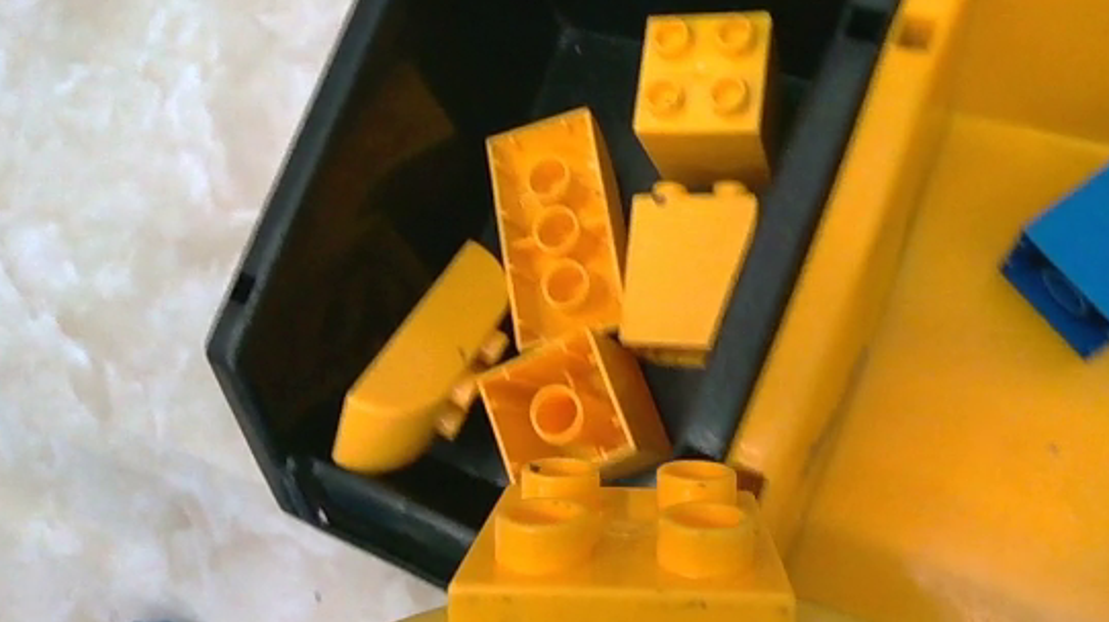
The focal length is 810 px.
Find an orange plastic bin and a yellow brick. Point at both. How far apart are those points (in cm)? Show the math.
Orange plastic bin: at (1042, 510), depth ~ 19.3 cm
Yellow brick: at (704, 97), depth ~ 19.8 cm
Offset in the image plane ~ 13.0 cm
Depth offset = 19.8 - 19.3 = 0.5 cm
Distance = sqrt(offset in the image plane**2 + depth offset**2) = sqrt(13.0**2 + 0.5**2) = 13.0 cm
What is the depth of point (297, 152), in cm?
18.6
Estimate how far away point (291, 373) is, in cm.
19.8
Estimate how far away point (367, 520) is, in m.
0.213
